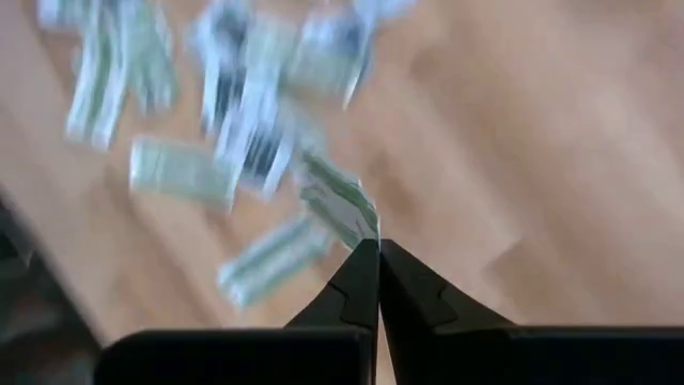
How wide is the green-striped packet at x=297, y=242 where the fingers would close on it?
Approximately 3.7 cm
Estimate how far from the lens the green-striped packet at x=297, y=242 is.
Approximately 25.6 cm
